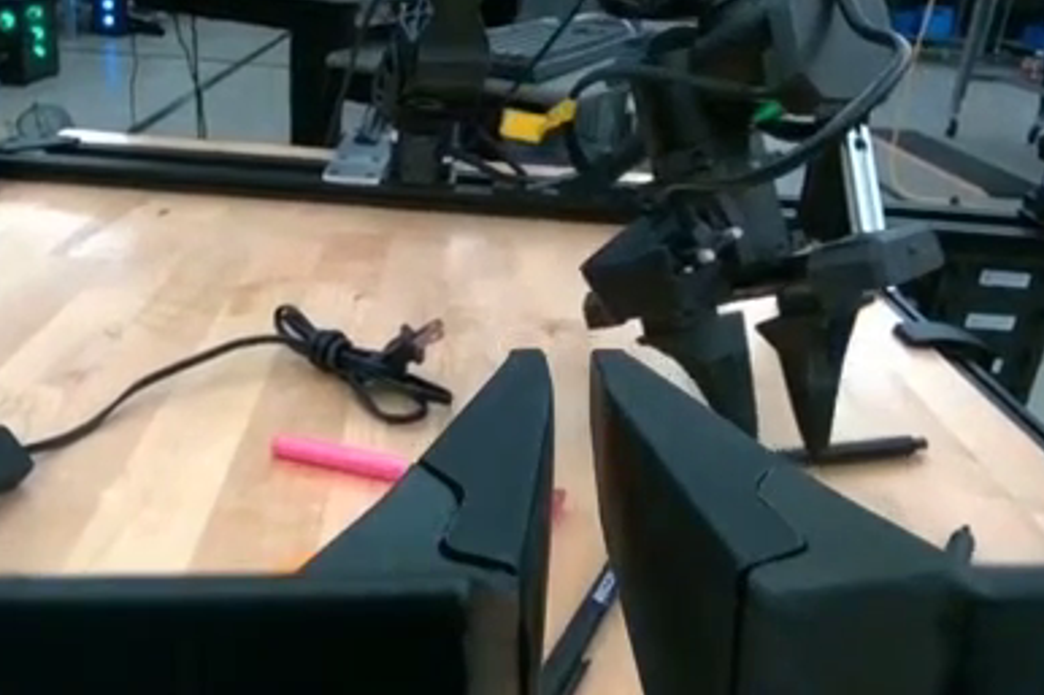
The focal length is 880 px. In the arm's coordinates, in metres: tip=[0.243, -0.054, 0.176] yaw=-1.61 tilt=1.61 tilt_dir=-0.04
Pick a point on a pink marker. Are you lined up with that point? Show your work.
Pink marker: at (374, 463)
Spot straight below the gripper: below the picture
Offset right in the picture ≈ -0.042 m
Offset up in the picture ≈ 0.259 m
Picture right, in the arm's axes = (cos(yaw), sin(yaw)) = (cos(-1.61), sin(-1.61)) = (-0.039, -0.999)
Picture up, in the arm's axes = (-sin(yaw), cos(yaw)) = (0.999, -0.039)
Move = offset right · picture right + offset up · picture up = -0.042 · (-0.039, -0.999) + 0.259 · (0.999, -0.039) = (0.260, 0.032) m
New position = tip + move = (0.243, -0.054) + (0.260, 0.032) = (0.503, -0.022) m
Distance to move = √(0.260² + 0.032²) = 0.262 m
Lined up (within 0.02 m)? 0.262 ≥ 0.02, so no
